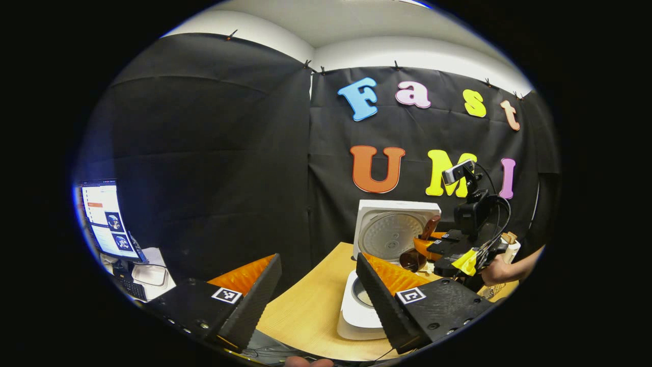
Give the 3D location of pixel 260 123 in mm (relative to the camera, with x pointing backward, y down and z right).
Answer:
(-685, -338, -314)

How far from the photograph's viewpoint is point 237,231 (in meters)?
0.638

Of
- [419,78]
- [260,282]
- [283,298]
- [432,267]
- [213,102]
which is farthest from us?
[419,78]

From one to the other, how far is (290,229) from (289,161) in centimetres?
44.3

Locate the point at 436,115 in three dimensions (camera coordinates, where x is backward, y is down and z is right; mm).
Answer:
(-709, -470, 657)

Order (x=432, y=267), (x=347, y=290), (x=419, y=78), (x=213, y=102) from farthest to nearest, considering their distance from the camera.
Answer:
(x=419, y=78) → (x=432, y=267) → (x=213, y=102) → (x=347, y=290)

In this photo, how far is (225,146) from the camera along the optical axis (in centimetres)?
56.7

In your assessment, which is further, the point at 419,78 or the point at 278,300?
the point at 419,78

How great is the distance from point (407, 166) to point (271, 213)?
0.789 meters

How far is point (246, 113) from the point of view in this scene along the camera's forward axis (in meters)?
0.611

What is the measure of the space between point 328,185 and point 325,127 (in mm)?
415

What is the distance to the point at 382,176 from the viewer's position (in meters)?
0.881

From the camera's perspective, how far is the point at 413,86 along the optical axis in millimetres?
731

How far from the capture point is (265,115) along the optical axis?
69.9cm

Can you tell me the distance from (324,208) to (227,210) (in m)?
0.568

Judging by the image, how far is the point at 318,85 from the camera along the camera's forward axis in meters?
0.951

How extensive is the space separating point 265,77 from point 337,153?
65.7 cm

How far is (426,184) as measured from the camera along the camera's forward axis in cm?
79.1

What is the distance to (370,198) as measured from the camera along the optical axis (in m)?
0.906

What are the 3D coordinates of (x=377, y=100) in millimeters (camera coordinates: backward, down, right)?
(-843, -595, 320)

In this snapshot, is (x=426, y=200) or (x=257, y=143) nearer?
(x=257, y=143)

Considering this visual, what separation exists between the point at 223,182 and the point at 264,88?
564mm

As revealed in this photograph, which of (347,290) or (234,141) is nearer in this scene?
(347,290)
